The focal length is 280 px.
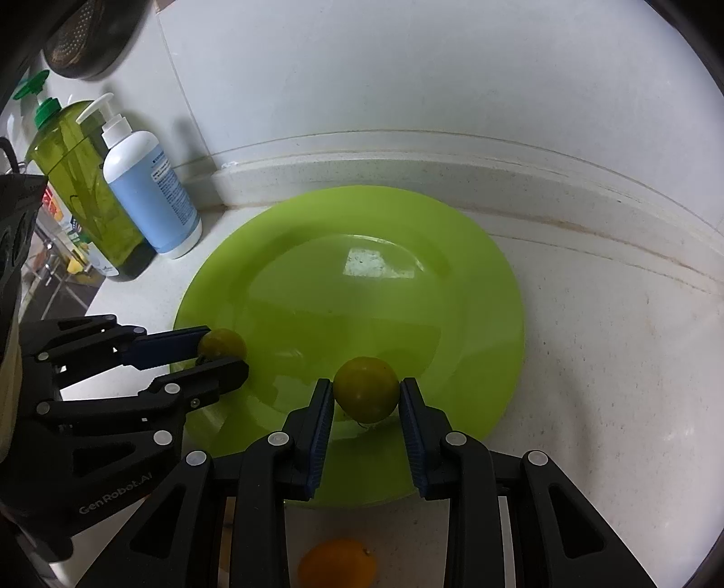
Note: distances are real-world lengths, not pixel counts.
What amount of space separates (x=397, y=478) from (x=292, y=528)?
65 millimetres

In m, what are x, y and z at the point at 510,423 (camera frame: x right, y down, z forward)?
(0.076, 0.059, 0.123)

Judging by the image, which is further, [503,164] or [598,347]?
[503,164]

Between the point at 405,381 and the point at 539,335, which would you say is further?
the point at 539,335

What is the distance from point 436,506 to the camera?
10.7cm

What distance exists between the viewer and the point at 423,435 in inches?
3.13

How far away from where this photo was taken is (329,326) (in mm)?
163

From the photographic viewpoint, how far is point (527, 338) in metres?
0.147

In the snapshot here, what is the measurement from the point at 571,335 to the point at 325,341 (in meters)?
0.155

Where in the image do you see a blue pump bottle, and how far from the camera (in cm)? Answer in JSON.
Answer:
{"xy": [150, 190], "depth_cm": 16.7}

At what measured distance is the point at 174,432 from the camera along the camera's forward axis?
0.076 metres

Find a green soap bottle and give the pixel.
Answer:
[82,181]

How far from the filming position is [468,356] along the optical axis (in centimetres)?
13.3

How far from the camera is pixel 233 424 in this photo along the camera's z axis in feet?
0.419

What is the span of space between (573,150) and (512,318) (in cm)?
15.8

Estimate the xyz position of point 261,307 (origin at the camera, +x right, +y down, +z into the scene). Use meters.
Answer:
(-0.069, -0.002, 0.177)

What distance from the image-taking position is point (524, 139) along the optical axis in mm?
159

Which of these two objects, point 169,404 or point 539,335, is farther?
point 539,335

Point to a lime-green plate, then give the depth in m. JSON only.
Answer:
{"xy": [362, 235], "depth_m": 0.198}

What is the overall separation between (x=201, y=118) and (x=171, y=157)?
0.077m
